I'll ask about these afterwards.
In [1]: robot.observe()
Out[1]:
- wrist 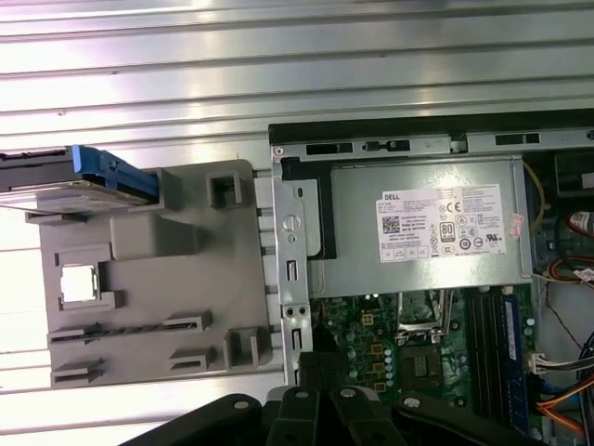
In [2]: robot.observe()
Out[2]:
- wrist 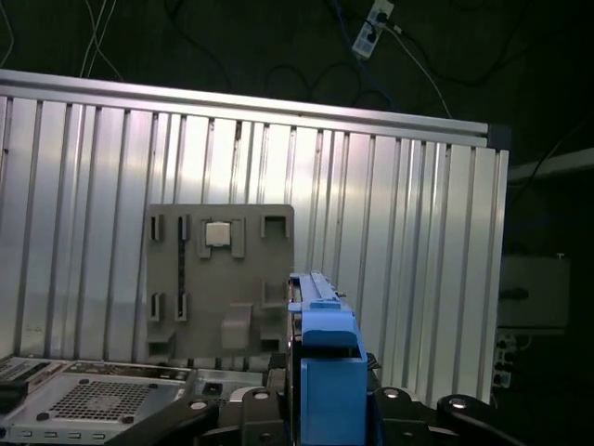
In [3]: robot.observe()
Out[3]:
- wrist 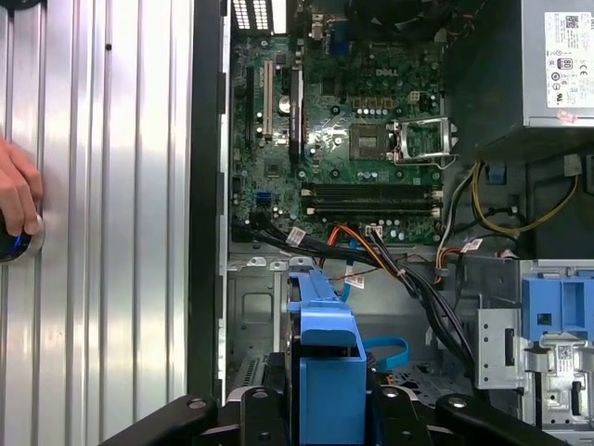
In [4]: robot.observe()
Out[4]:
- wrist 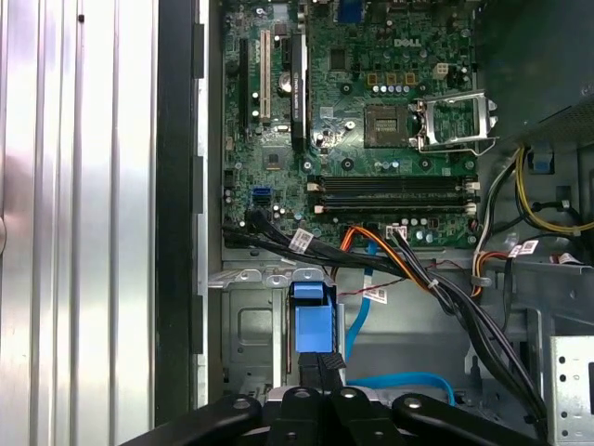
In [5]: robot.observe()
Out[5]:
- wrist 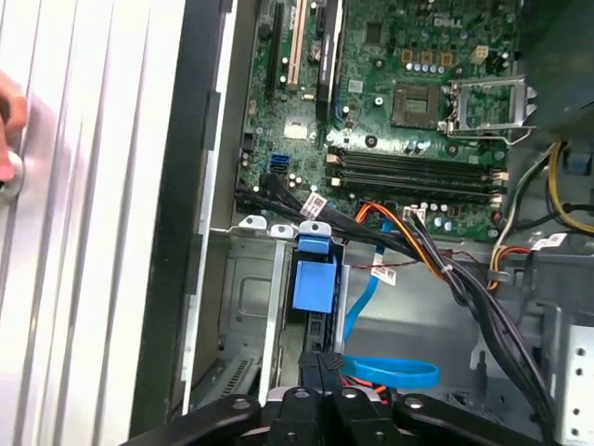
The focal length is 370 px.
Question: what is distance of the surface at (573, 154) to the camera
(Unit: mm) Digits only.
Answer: 342

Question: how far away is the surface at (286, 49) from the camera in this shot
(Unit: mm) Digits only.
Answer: 347

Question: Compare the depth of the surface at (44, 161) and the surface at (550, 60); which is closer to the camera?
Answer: surface at (550, 60)

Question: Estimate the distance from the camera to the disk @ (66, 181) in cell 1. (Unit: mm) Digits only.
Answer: 222

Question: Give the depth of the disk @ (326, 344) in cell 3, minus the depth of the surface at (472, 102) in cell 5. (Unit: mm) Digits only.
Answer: -222

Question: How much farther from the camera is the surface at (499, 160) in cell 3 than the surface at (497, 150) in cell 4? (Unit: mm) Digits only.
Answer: 58

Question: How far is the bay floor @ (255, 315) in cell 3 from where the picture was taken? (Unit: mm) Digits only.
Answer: 439

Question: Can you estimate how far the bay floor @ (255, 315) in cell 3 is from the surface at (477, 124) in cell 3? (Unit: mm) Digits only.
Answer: 317

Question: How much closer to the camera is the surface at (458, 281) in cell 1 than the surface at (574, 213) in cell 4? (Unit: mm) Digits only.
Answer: 136

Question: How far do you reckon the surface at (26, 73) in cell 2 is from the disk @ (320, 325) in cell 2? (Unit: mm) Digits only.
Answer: 603

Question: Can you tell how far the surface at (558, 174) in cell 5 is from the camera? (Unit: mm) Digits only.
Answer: 343

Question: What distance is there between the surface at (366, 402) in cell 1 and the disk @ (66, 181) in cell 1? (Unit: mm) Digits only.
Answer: 213

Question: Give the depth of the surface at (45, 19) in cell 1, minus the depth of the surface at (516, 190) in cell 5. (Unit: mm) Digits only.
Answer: 51

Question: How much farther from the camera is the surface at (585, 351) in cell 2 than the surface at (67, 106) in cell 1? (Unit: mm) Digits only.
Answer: 1068

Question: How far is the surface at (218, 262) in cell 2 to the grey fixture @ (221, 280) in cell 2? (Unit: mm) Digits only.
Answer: 25

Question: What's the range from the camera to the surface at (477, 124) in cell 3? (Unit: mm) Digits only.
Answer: 362

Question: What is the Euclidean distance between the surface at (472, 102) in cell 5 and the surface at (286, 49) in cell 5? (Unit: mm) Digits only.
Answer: 182

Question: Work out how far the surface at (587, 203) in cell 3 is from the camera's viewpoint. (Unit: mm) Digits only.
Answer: 339

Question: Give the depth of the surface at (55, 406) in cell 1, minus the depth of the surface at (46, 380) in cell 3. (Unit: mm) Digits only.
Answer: -66

